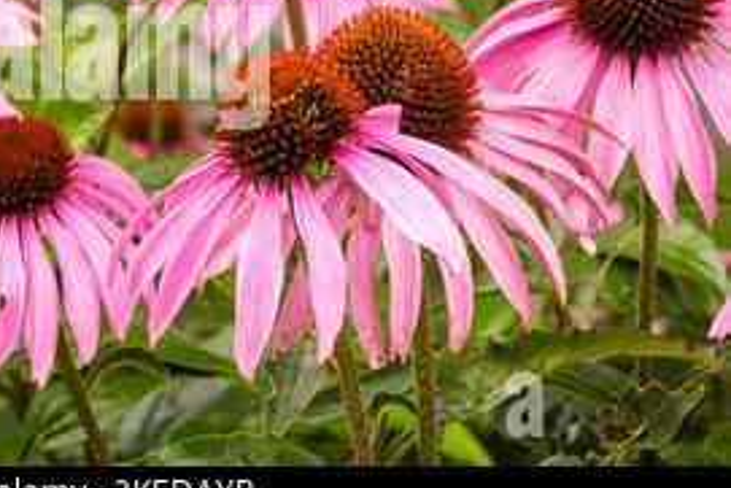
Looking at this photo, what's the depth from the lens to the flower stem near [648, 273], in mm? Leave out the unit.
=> 671
